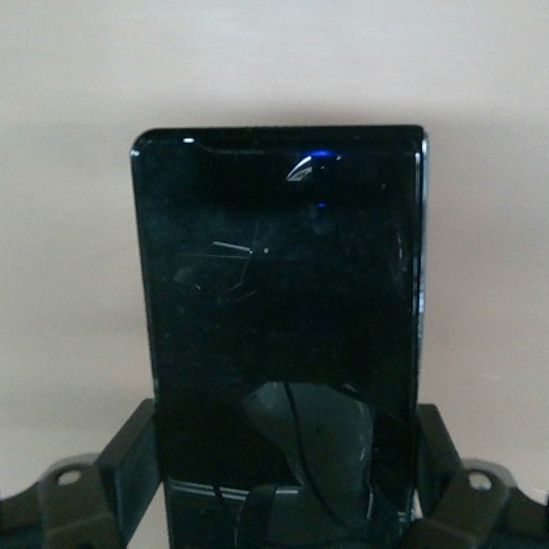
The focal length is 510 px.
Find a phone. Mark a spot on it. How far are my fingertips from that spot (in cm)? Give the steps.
Where the fingertips would meet: at (294, 421), depth ≈ 16.4 cm
Phone: at (281, 234), depth ≈ 13.2 cm
Ahead = object depth - fingertip depth = 13.2 - 16.4 = -3.2 cm
Right of the fingertips ≈ -0.1 cm
Down from the fingertips ≈ -6.0 cm
Distance = sqrt(ahead^2 + right^2 + down^2) = sqrt((-3.2)^2 + (-0.1)^2 + (-6.0)^2) = 6.8 cm
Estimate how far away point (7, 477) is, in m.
0.281
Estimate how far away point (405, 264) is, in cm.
13.1
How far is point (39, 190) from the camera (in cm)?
23.7
